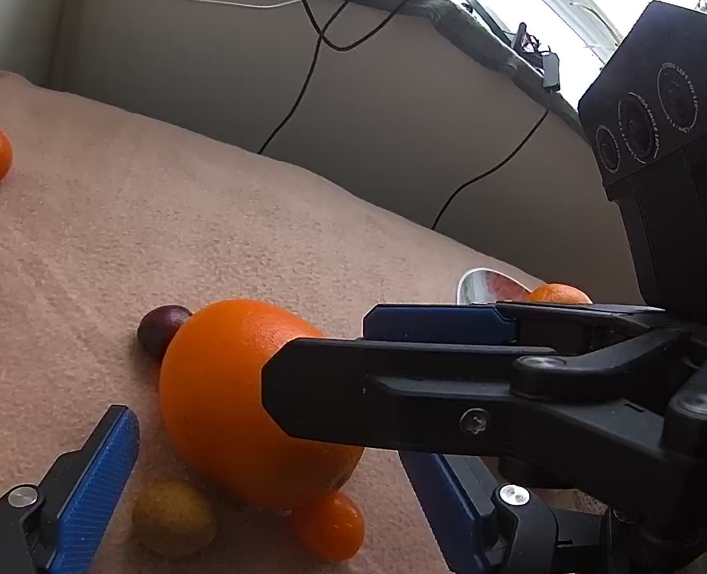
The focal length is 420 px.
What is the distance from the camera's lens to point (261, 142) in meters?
0.431

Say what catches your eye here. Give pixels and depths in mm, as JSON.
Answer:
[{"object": "yellow-brown fruit", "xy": [174, 519], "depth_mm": 97}, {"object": "pink blanket", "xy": [37, 228], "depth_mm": 157}, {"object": "dark plum", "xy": [162, 327], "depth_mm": 150}, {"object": "small orange fruit", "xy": [329, 526], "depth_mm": 127}]

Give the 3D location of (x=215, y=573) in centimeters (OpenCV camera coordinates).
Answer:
(-4.0, 9.4, 10.9)

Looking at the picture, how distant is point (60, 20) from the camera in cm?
29.4

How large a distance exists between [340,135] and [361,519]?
0.396 m

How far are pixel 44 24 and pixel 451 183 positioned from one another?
1.620 feet

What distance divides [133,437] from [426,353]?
0.085 meters

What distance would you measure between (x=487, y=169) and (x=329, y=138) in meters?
0.205

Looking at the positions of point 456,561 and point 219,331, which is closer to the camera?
point 456,561

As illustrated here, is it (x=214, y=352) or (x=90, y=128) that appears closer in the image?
(x=214, y=352)

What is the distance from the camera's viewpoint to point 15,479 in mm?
90

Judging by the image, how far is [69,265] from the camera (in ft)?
0.512

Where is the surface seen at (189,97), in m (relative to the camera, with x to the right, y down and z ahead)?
(-0.163, -0.201, 0.385)

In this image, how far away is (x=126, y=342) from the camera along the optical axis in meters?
0.149

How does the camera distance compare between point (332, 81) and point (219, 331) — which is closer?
point (219, 331)

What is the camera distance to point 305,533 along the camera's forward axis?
12.7cm

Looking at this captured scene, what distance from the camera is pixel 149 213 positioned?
20.5 cm

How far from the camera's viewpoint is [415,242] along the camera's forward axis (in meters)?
0.348
